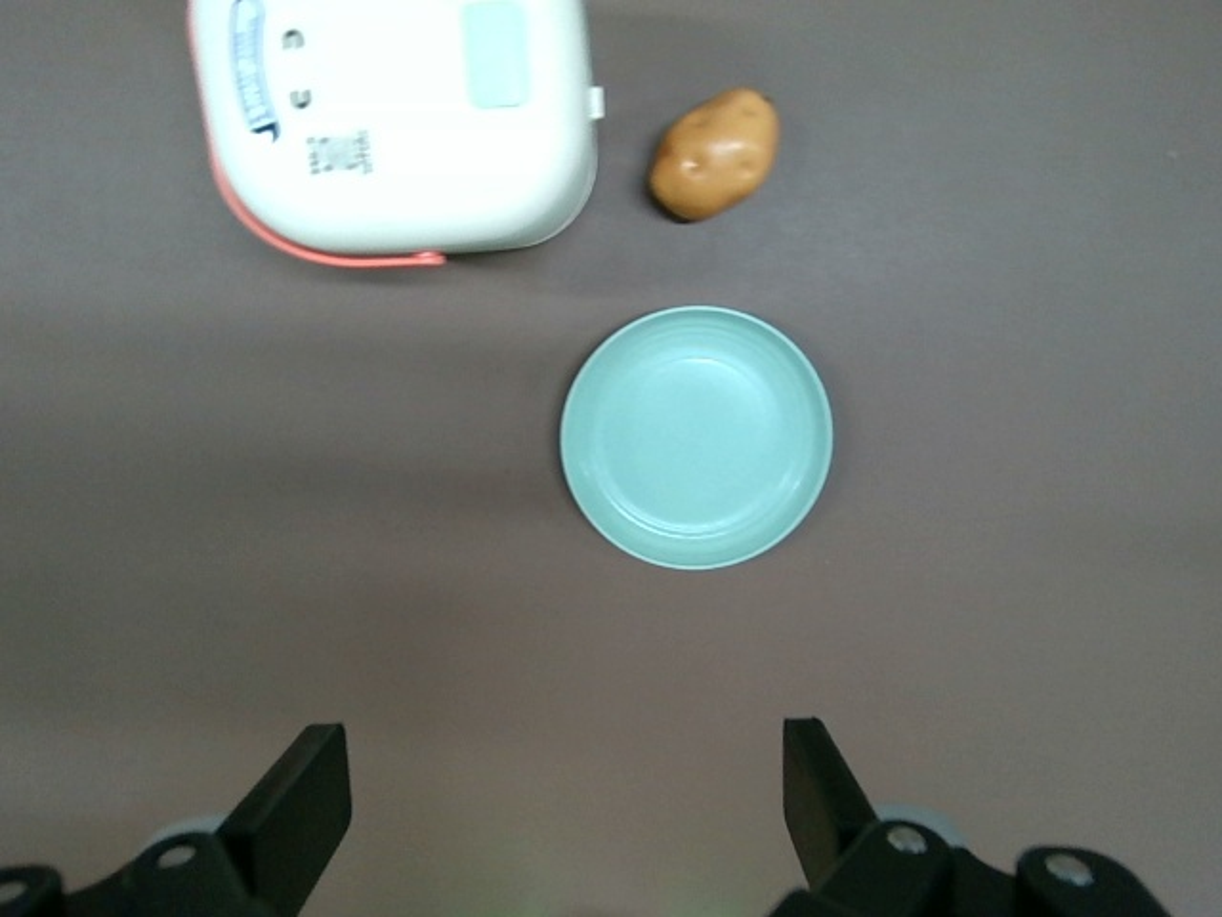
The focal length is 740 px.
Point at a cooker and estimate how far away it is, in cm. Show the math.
Pixel: (392, 127)
Opposite edges: (205, 134), (596, 134)
Size in the image = 596 - 205 = 391 px
Actual size ≈ 19.5 cm
Depth = focal length · actual size / size in the image = 740 · 19.5 / 391 = 36.9 cm
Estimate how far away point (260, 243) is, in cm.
54.0
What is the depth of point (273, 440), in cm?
57.1
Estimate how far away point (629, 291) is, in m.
0.541
